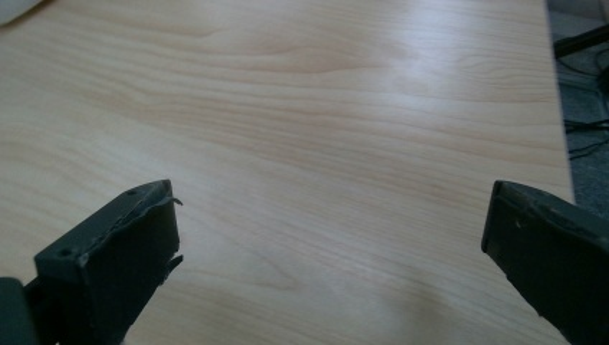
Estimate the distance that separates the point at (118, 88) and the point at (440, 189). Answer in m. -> approx. 0.173m
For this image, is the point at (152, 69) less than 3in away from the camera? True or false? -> false
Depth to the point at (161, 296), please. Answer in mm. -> approx. 111mm
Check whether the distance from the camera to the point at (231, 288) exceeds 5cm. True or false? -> true
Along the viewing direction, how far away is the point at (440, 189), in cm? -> approx. 13.8cm
